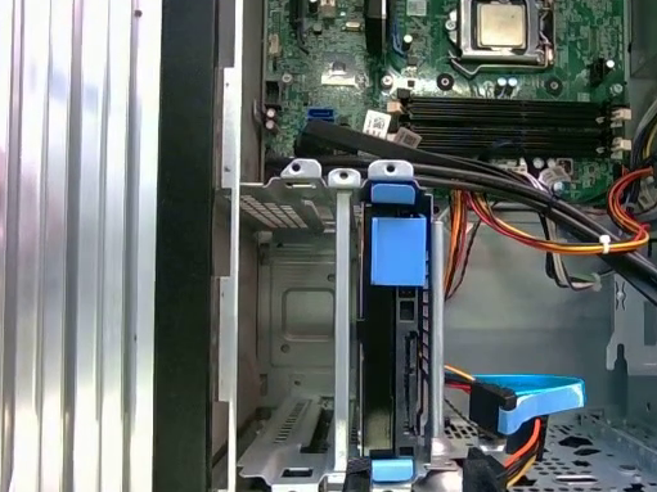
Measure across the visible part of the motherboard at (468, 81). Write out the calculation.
Physical size ≈ 24.3 cm
Edges: (265, 81), (624, 81)
Size in pixels = 624 - 265 = 359 px
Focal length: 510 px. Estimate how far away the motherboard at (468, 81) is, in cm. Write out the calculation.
Depth = focal length · physical size / size in pixels = 510 · 24.3 / 359 = 34.5 cm
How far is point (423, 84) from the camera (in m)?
0.341
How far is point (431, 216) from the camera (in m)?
0.206
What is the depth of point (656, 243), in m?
0.314
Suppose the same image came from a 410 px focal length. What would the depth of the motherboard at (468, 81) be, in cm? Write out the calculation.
Depth = focal length · physical size / size in pixels = 410 · 24.3 / 359 = 27.8 cm
